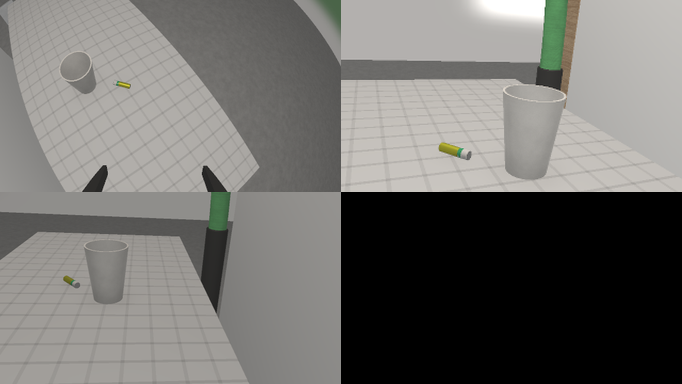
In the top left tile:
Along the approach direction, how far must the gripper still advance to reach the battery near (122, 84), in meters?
Approximately 0.341 meters.

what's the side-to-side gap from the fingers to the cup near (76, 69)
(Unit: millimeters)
Looks like 218 millimeters left.

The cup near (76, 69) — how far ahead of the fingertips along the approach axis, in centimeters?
Close to 31.6 centimeters.

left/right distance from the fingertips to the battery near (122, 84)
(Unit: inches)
I'd say 3.7 inches left.

